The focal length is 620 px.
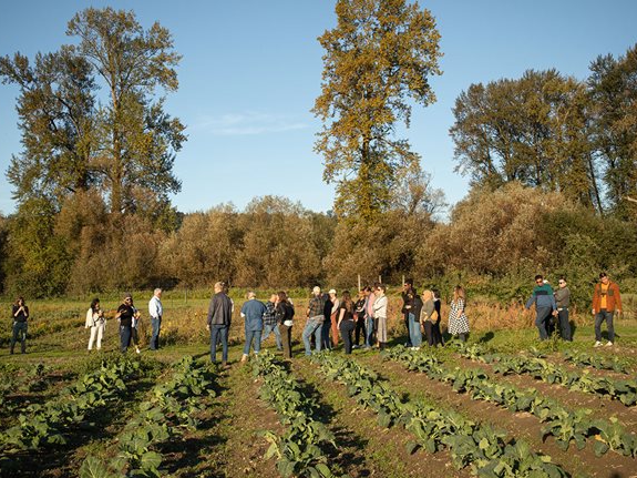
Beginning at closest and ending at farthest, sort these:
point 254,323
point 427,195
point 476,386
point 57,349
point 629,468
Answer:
1. point 629,468
2. point 476,386
3. point 254,323
4. point 57,349
5. point 427,195

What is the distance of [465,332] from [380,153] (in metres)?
13.8

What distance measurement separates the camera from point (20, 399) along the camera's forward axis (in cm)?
1135

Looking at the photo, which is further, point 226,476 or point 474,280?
point 474,280

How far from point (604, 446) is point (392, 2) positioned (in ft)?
83.4

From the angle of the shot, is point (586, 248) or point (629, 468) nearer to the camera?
point (629, 468)

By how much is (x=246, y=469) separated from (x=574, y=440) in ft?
12.7

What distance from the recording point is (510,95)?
4766 centimetres

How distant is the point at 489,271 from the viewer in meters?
35.5

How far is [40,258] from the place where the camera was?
44.7 metres

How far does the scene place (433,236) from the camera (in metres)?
36.2

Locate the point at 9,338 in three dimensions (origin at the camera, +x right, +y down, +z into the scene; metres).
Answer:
(-11.32, 3.65, 22.65)

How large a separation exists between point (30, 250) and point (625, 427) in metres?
44.3

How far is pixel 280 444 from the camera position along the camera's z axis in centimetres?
716

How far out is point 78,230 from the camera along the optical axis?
152 ft

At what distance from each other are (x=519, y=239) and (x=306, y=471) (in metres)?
29.7

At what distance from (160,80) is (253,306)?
1244 inches

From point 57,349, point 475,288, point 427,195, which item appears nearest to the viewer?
point 57,349

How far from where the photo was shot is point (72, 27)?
135 feet

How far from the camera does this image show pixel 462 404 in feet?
33.0

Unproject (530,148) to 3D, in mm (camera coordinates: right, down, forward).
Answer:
(15785, -6774, 46033)

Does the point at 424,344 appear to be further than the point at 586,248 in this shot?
No

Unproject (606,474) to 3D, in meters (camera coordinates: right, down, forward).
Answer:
(3.01, 2.45, 6.44)
